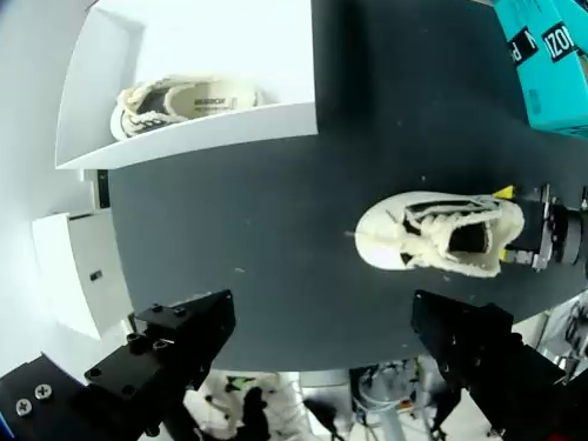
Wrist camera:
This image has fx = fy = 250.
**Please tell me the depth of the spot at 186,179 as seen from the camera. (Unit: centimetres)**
That's 34.8 cm.

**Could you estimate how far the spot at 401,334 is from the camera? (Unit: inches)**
Somewhere near 13.9 in.

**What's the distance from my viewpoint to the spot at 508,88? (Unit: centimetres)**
Roughly 26.5 cm from the viewpoint.

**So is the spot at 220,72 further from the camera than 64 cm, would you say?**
No.

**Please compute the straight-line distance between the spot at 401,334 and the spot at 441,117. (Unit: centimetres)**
They're about 35.1 cm apart.

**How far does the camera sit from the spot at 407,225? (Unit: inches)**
Estimated at 10.7 in.

